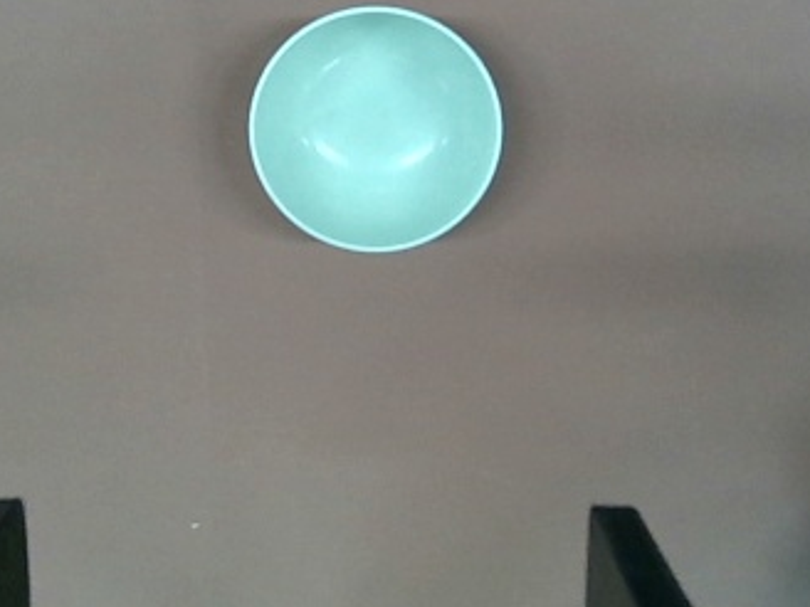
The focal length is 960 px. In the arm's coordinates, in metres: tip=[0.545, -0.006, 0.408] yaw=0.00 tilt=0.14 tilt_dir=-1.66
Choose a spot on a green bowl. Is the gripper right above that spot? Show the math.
Green bowl: at (376, 127)
Going straight down, the gripper lands at: (361, 100)
Error right in the picture: about 0.008 m
Error up in the picture: about -0.016 m
Picture right, in the arm's axes = (cos(yaw), sin(yaw)) = (cos(0.00), sin(0.00)) = (1.000, 0.000)
Picture up, in the arm's axes = (-sin(yaw), cos(yaw)) = (0.000, 1.000)
Move = error right * picture right + error up * picture up = 0.008 * (1.000, 0.000) + (-0.016) * (0.000, 1.000) = (0.008, -0.016) m
Target = tip + move = (0.545, -0.006) + (0.008, -0.016) = (0.553, -0.022) m
Length of the move = sqrt(0.008^2 + (-0.016)^2) = 0.018 m
Lined up (within 0.02 m)? 0.018 < 0.02, so yes
